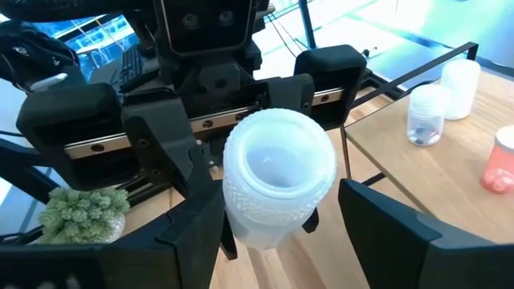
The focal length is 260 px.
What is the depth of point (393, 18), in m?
2.527
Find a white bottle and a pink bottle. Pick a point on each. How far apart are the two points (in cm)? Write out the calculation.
White bottle: pixel (461, 71), depth ≈ 26.6 cm
Pink bottle: pixel (496, 181), depth ≈ 22.8 cm
Gap in the image plane ≈ 10.8 cm
Depth gap = 26.6 - 22.8 = 3.8 cm
Straight-line distance = sqrt(gap in the image plane^2 + depth gap^2) = sqrt(10.8^2 + 3.8^2) = 11.4 cm
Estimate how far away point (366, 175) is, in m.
0.457
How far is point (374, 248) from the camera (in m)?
0.080
